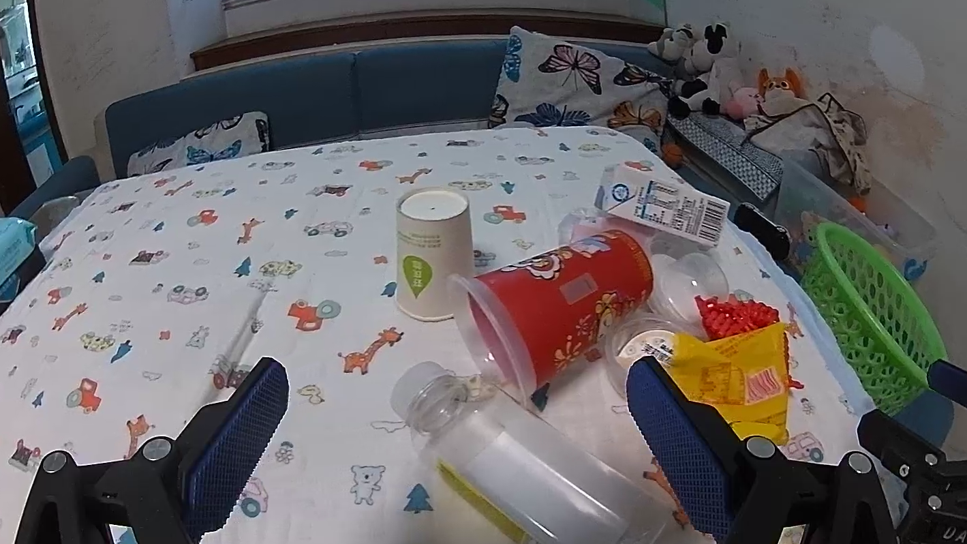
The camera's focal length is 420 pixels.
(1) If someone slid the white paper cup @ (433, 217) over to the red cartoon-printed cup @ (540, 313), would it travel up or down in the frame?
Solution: down
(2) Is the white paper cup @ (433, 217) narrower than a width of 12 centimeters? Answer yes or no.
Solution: yes
